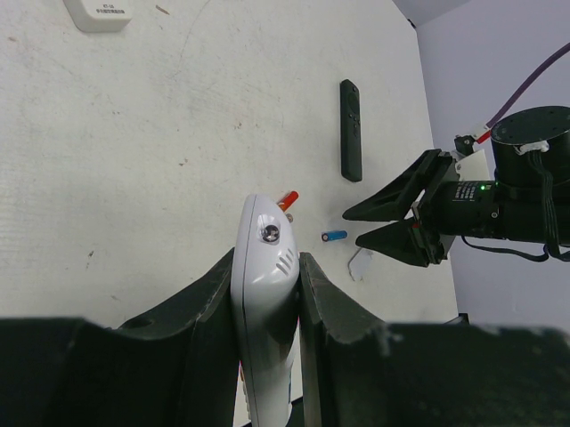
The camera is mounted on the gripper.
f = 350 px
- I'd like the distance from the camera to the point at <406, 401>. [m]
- 0.029 m
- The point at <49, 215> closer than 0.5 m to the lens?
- Yes
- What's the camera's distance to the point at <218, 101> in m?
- 0.320 m
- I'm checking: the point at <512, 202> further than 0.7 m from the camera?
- No
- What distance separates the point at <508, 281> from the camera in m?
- 0.739 m
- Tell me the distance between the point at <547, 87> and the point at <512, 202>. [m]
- 0.595 m
